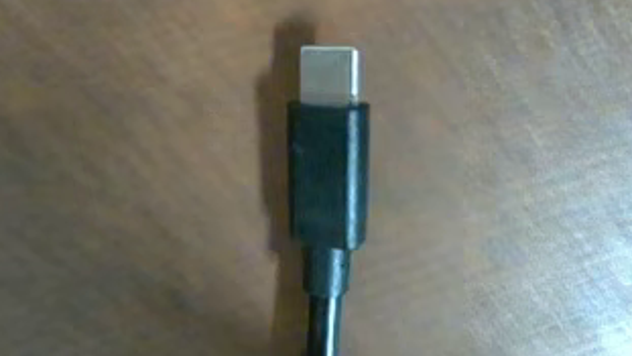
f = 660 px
- 3D dist the spot at (127,279) to the spot at (376,249) (m): 0.04
- depth of the spot at (395,202) (m): 0.09
- the spot at (127,279) depth (from camera) (m): 0.09
- the spot at (486,208) depth value (m): 0.09
- spatial distance the spot at (486,208) to the spot at (281,178) (m): 0.03
